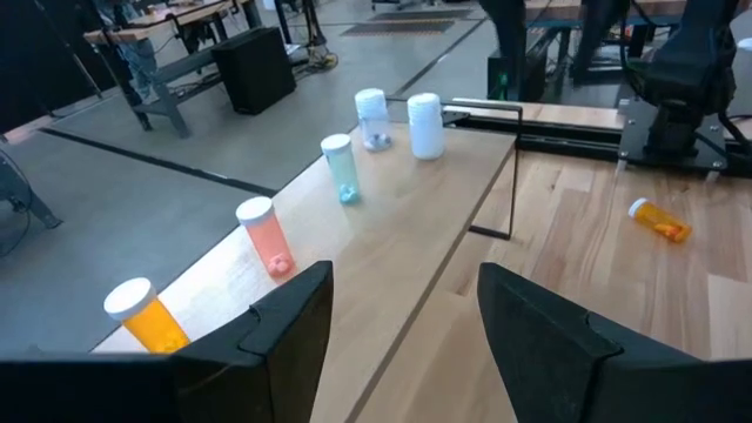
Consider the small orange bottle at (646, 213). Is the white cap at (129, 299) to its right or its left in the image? Left.
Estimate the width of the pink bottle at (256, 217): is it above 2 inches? No.
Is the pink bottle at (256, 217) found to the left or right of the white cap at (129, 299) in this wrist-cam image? Right.
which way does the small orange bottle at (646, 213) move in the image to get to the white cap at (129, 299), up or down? Down.
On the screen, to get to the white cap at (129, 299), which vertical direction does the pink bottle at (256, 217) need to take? Down.
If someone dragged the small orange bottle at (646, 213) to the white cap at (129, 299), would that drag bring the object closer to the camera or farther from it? Closer.
